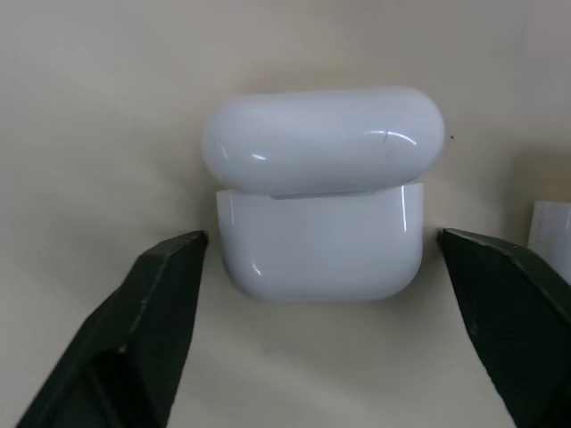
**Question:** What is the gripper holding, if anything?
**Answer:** Nothing that can be seen

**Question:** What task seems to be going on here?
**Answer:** Probably picking up a small white case

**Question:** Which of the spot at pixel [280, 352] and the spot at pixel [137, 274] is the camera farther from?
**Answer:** the spot at pixel [280, 352]

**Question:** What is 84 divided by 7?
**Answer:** 12

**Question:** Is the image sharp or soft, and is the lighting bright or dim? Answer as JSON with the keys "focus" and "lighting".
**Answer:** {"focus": "soft", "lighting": "dim"}

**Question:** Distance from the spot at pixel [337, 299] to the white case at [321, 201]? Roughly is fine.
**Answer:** 25 mm

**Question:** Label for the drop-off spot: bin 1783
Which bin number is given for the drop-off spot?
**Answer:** 1783

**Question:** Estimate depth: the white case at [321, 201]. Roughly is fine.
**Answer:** 84 mm

